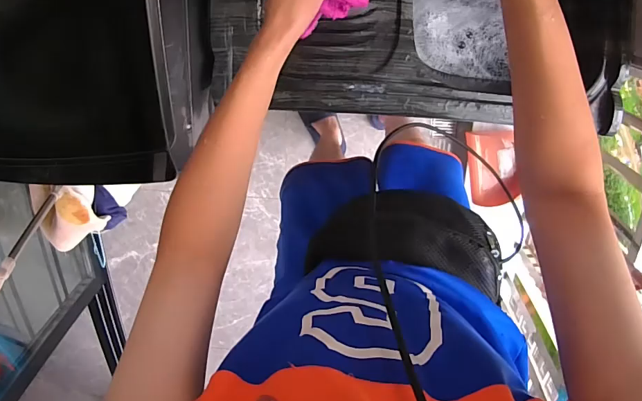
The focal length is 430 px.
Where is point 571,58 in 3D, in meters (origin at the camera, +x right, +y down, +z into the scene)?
(0.200, -0.108, 0.282)

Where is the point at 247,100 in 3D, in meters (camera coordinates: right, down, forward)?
(-0.068, -0.093, 0.384)

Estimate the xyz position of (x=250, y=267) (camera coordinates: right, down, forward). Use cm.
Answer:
(-28.0, 26.9, 168.1)

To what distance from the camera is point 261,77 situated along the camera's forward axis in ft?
1.270

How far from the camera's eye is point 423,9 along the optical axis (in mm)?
652

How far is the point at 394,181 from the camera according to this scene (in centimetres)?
69.8

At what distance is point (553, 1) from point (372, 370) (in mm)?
296

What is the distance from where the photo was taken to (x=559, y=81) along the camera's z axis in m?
0.286

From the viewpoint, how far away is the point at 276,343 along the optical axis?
30.0 centimetres

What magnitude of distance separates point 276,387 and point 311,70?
468mm

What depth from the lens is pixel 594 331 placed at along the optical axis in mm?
235

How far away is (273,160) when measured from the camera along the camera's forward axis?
1.489 metres

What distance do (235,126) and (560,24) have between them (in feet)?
0.968

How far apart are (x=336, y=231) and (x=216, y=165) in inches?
8.06

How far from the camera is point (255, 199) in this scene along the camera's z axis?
5.159 feet

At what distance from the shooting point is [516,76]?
31.0 centimetres
